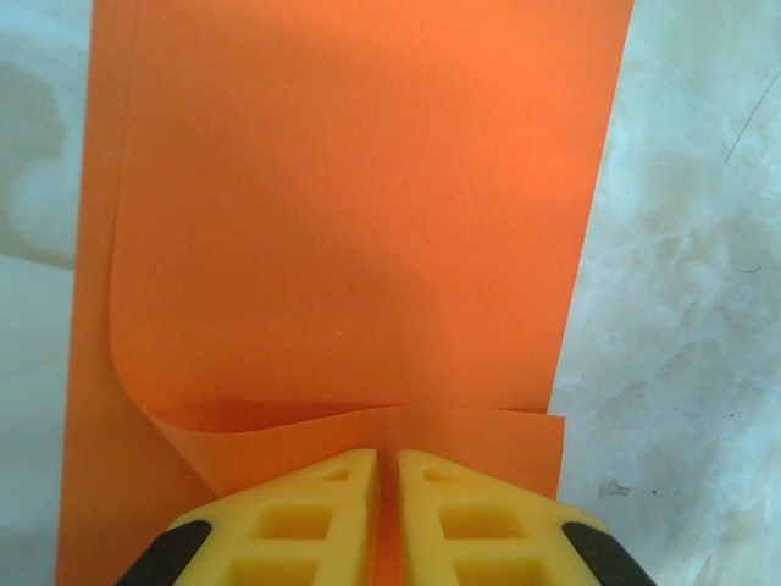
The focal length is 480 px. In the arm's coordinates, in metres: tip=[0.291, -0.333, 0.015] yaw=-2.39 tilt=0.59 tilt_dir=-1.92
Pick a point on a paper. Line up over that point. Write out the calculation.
Paper: at (355, 220)
Going straight down, the gripper lands at: (386, 472)
Gap right in the image ≈ -0.006 m
Gap up in the image ≈ 0.048 m
Image right, in the arm's axes = (cos(yaw), sin(yaw)) = (cos(-2.39), sin(-2.39)) = (-0.731, -0.683)
Image up, in the arm's axes = (-sin(yaw), cos(yaw)) = (0.683, -0.731)
Move = gap right · image right + gap up · image up = -0.006 · (-0.731, -0.683) + 0.048 · (0.683, -0.731) = (0.037, -0.031) m
New position = tip + move = (0.291, -0.333) + (0.037, -0.031) = (0.328, -0.364) m
Length of the move = √(0.037² + (-0.031)²) = 0.048 m
Lined up before the move (within 0.02 m)? 0.048 ≥ 0.02, so no
